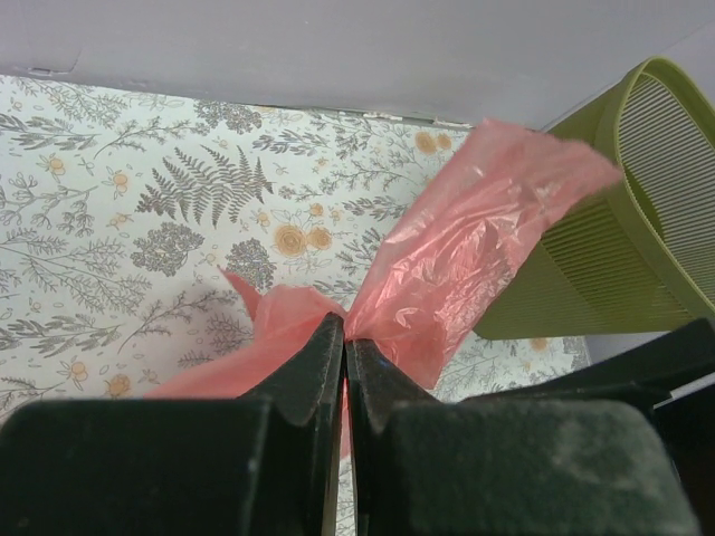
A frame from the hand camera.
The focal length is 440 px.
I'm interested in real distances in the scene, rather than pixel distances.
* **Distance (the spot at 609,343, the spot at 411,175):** 45.5 cm.
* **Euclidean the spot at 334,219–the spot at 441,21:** 26.8 cm.
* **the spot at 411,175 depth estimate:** 65.0 cm.
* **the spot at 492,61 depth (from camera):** 61.0 cm.
